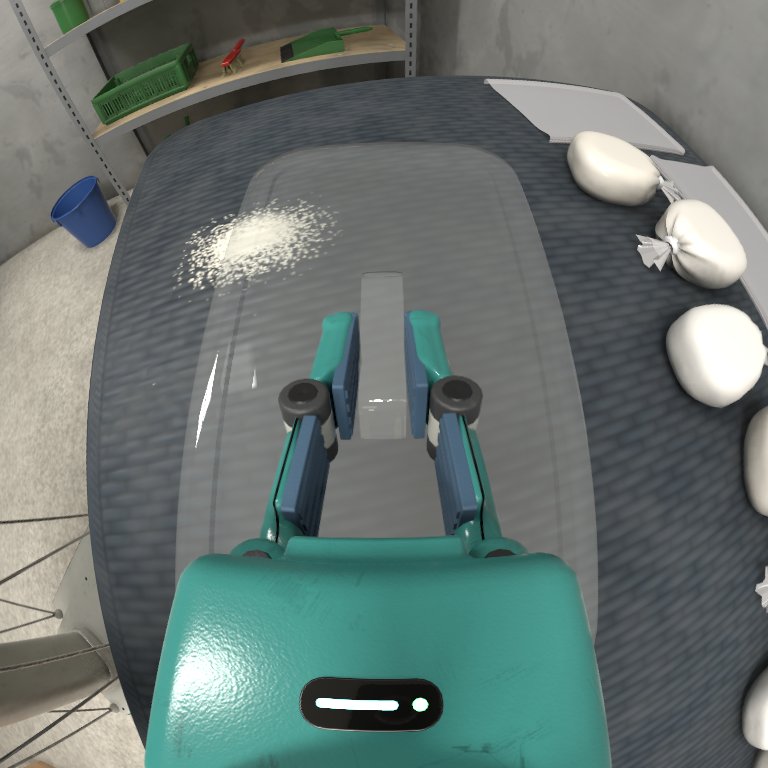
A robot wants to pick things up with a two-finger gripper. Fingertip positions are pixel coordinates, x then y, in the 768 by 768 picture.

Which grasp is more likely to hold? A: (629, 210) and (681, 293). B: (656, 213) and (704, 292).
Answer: B

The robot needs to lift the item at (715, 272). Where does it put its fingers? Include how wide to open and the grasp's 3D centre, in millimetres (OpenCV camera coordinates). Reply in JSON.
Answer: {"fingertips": [[659, 216], [716, 294]], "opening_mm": 90, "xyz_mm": [271, -117, 237]}

